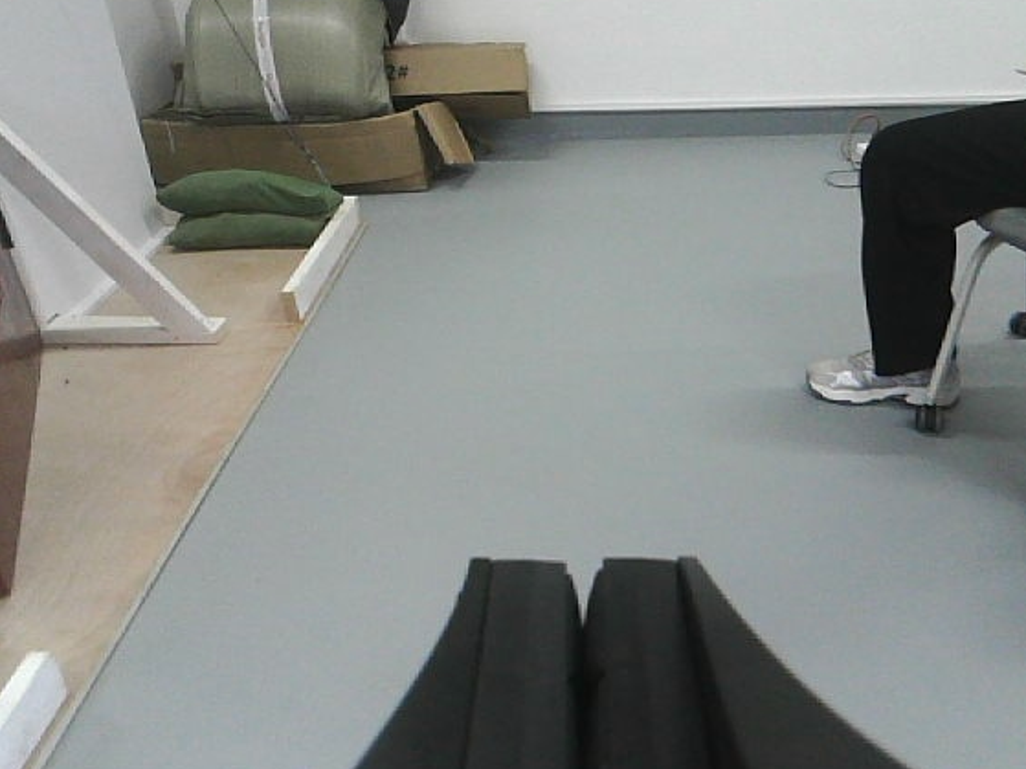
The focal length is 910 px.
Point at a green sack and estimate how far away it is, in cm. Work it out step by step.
Pixel: (202, 193)
Endpoints: (158, 192), (338, 192)
Span in pixels = 338 - 158 = 180 px
Actual span: about 47.7 cm
Depth = focal length * actual span / span in pixels = 910 * 47.7 / 180 = 241.2 cm
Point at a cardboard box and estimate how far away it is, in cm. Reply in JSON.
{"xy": [476, 78], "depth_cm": 306.0}
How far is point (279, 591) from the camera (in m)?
1.41
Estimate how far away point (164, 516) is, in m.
1.55
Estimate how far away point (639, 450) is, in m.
1.71
